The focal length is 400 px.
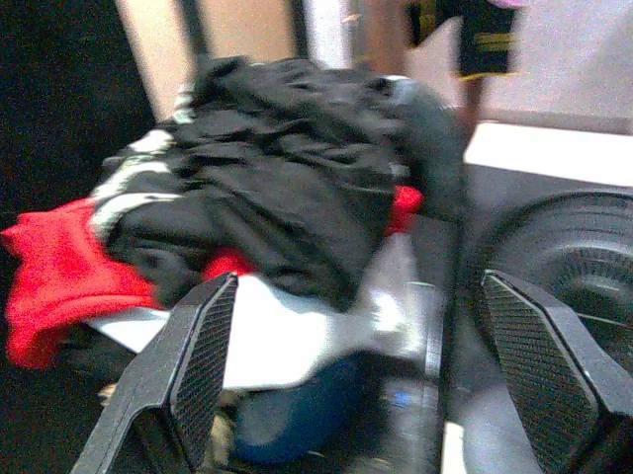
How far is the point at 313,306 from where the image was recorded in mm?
277

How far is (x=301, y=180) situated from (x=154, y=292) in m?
0.123

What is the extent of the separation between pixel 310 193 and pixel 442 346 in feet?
1.323

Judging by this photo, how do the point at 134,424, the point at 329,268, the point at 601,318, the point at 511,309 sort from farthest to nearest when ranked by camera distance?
the point at 601,318 → the point at 329,268 → the point at 511,309 → the point at 134,424

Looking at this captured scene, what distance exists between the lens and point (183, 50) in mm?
868

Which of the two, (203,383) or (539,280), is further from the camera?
(539,280)

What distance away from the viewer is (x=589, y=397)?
6.9 cm

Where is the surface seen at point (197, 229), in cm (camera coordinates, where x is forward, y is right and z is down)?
(27.1, -8.0, -0.1)

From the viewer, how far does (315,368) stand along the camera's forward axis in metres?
0.282

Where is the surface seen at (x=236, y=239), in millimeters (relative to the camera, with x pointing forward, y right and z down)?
(265, -52, 5)

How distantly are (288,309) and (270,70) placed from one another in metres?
0.267

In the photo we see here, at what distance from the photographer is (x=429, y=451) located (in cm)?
47.2

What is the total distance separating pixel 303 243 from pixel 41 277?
7.30 inches

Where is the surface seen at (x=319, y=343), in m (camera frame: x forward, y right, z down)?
(0.277, 0.003, 0.078)

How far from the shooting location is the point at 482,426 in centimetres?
83.4

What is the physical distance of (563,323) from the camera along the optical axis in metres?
0.083

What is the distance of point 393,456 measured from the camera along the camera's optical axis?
473 millimetres

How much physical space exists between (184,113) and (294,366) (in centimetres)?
30.2

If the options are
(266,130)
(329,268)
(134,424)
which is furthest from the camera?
(266,130)

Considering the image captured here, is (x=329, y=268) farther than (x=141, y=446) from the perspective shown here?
Yes

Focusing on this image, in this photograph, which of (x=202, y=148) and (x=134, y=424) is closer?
(x=134, y=424)

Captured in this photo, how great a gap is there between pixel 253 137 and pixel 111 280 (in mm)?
155

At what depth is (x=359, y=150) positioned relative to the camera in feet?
0.940
